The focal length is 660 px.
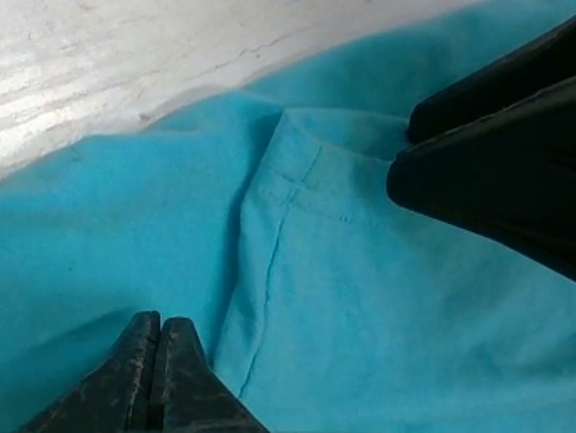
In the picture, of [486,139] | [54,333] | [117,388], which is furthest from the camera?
[486,139]

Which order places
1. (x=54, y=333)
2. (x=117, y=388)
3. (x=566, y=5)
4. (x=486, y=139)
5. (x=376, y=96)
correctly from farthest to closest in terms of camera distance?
1. (x=566, y=5)
2. (x=376, y=96)
3. (x=486, y=139)
4. (x=54, y=333)
5. (x=117, y=388)

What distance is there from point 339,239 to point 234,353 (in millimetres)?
44

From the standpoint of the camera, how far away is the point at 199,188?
0.523ft

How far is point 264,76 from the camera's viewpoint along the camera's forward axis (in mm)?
184

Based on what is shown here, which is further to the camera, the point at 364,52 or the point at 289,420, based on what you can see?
the point at 364,52

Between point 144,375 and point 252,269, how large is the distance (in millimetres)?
64

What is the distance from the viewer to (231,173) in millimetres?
165

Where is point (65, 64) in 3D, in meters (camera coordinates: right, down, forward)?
(-0.052, -0.036, 0.151)

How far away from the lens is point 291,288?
0.17 metres

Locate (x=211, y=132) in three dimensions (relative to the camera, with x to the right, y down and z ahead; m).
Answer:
(-0.019, -0.020, 0.161)

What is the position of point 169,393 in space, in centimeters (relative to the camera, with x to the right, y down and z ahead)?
(-1.7, 2.6, 9.4)

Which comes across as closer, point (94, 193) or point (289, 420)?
point (94, 193)

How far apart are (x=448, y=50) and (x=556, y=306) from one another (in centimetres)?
9.2

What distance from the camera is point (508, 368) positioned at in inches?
8.66

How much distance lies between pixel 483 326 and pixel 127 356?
137 mm

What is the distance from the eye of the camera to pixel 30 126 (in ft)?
0.48

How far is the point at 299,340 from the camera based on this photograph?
173mm

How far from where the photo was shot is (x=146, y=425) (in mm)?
86

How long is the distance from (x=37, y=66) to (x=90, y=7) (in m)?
0.02

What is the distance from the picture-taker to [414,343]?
19.8 centimetres

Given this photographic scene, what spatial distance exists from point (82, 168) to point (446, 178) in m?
0.09

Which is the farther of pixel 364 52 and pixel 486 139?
pixel 364 52
